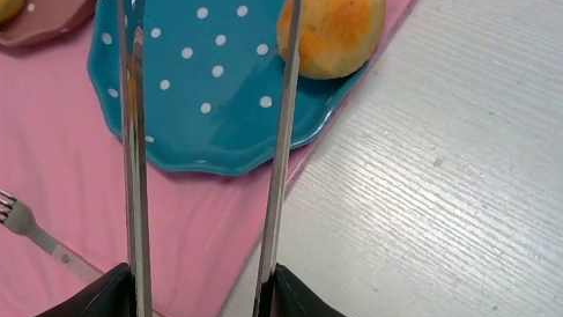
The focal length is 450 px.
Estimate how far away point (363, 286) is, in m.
0.277
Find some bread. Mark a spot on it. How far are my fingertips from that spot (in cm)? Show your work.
Where the fingertips would meet: at (201, 276), depth ≈ 14.9 cm
Bread: at (334, 13), depth ≈ 24.1 cm
Ahead = object depth - fingertip depth = 24.1 - 14.9 = 9.2 cm
Right of the fingertips ≈ 6.7 cm
Down from the fingertips ≈ -13.0 cm
Straight-line distance = √(ahead² + right² + down²) = √(9.2² + 6.7² + (-13.0)²) = 17.3 cm
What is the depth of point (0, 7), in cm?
34.8
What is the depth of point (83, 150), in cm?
33.8
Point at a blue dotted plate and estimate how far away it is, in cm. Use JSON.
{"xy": [198, 115], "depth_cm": 31.0}
